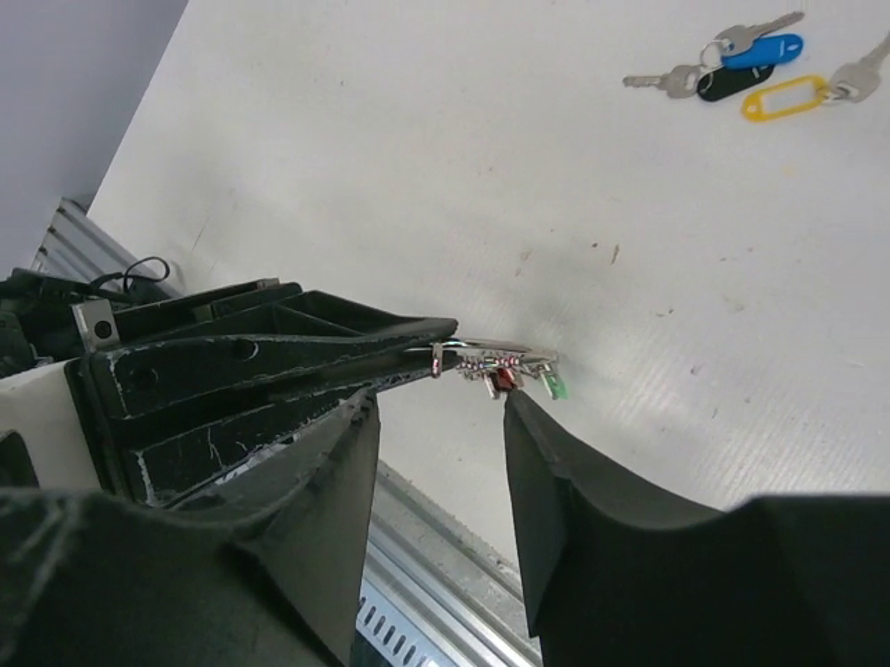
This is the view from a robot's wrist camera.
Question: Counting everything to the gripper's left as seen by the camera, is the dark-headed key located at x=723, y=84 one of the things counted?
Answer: No

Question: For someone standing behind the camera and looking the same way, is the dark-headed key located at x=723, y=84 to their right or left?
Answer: Right

